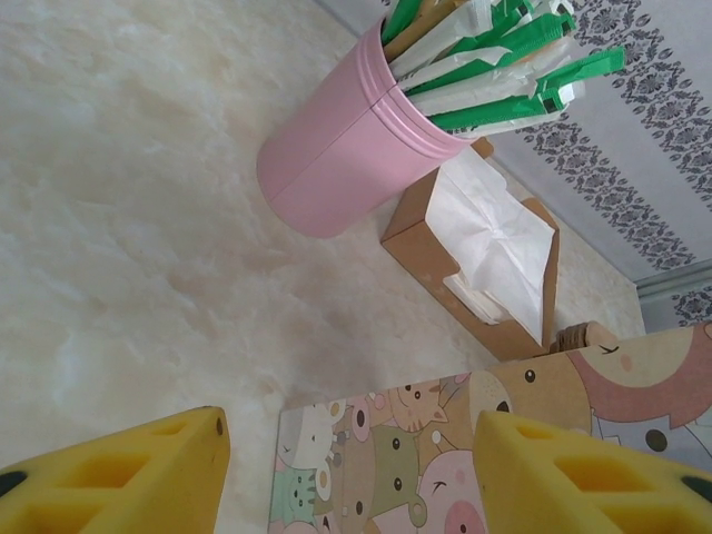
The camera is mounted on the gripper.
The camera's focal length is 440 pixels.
Does the gap between the lens and the point at x=337, y=216 exceed 50 centimeters? No
Please report the distance between the lens and the point at x=136, y=42. Answer in centimeters. Answer in a sentence. The camera's distance to the point at x=136, y=42 comes out to 34 centimeters.
The point at x=607, y=198 or the point at x=298, y=515, farther from camera? Answer in a sentence. Between the point at x=298, y=515 and the point at x=607, y=198, the one that lies farther from the camera is the point at x=607, y=198.
Find the depth of the point at x=231, y=165. Answer in centimeters. Answer in a sentence. The range from the camera to the point at x=231, y=165 is 36 centimeters.
which of the point at x=398, y=348 and the point at x=520, y=378 does the camera see from farther away
Answer in a sentence. Ranking the point at x=398, y=348 and the point at x=520, y=378 by depth, the farther comes out as the point at x=398, y=348.
How far would I have to move to get from the point at x=298, y=515 to the point at x=136, y=42 in a straight line? Answer in centimeters. Answer in a sentence. The segment joining the point at x=298, y=515 and the point at x=136, y=42 has a length of 36 centimeters.
The point at x=398, y=348 is how far from the point at x=231, y=165? Answer in centimeters. Answer in a sentence. The distance from the point at x=231, y=165 to the point at x=398, y=348 is 22 centimeters.
The point at x=337, y=216 and the point at x=520, y=378: distance? Answer in centimeters. Answer in a sentence. Measured point to point, the point at x=337, y=216 and the point at x=520, y=378 are 22 centimeters apart.
